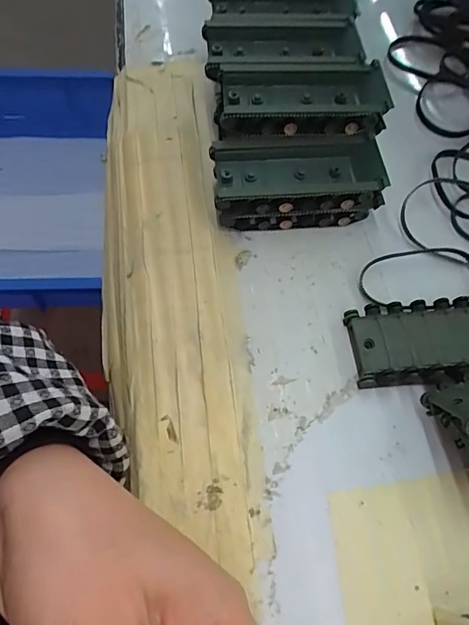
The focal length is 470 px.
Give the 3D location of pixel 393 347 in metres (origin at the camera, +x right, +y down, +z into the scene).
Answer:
(0.084, 0.019, 0.249)

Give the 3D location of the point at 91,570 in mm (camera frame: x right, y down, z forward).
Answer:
(-42, 76, 140)

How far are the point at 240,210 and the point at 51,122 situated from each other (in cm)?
58.5

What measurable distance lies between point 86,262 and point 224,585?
528 mm

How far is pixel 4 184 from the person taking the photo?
0.66 meters

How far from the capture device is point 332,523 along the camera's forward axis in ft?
0.72

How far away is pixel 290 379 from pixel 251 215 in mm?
99

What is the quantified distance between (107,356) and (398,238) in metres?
0.19

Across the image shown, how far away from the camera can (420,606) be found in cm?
20.6

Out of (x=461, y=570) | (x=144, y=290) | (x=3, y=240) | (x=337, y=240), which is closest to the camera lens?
(x=461, y=570)

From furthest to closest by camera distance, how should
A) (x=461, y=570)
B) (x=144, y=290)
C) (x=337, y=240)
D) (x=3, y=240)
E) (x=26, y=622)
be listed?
(x=3, y=240) > (x=337, y=240) > (x=144, y=290) > (x=461, y=570) > (x=26, y=622)

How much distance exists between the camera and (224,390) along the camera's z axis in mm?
244

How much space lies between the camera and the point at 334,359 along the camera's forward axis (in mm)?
259

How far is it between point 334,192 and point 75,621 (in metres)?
0.23

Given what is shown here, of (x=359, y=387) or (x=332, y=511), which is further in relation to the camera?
(x=359, y=387)

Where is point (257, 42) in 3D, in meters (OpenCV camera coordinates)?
(0.015, -0.174, 0.305)

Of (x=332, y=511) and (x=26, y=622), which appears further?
(x=332, y=511)

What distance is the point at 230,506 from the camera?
22.1 centimetres

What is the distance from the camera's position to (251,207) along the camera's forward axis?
27.4 centimetres

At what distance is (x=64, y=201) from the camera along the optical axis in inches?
25.75

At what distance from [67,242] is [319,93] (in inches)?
16.97

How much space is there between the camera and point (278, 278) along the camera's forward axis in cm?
27.9

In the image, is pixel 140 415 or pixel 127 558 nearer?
pixel 127 558
